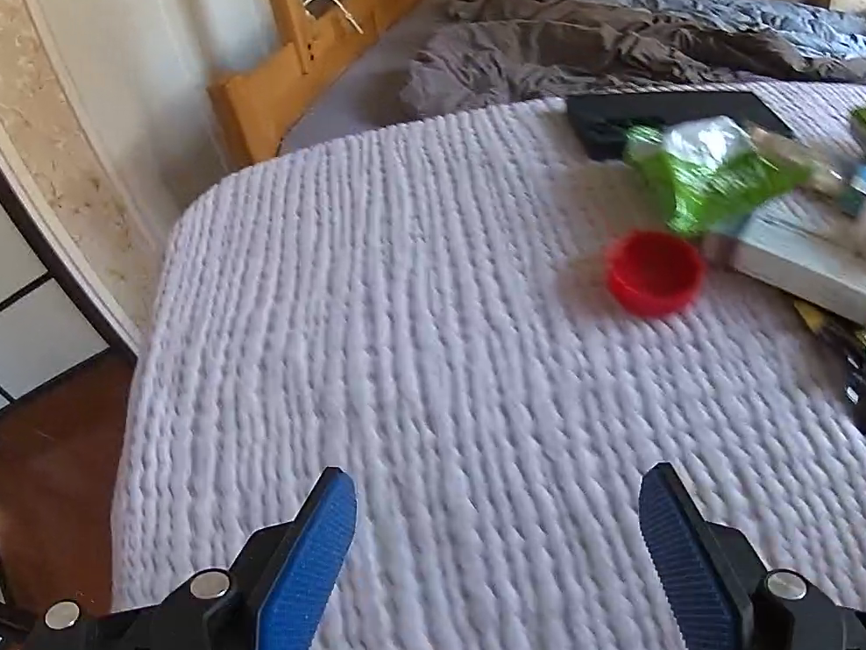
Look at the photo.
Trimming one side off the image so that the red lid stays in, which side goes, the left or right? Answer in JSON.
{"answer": "left"}
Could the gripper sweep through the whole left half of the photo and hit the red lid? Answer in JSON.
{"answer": "no"}
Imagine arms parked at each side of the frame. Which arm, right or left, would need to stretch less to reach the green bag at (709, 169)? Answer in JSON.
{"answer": "right"}
